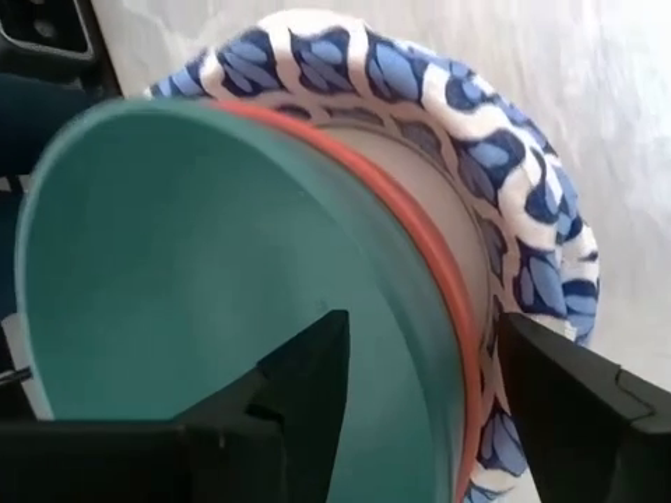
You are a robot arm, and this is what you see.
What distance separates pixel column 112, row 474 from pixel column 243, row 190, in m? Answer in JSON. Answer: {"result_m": 0.117}
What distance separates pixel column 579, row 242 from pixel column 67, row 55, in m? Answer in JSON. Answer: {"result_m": 0.263}
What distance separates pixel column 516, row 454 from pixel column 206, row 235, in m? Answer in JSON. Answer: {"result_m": 0.119}
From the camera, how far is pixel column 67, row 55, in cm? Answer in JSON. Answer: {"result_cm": 25.1}
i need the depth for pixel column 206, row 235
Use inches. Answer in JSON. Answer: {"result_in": 6.3}
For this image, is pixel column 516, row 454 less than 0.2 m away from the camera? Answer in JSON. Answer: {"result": true}
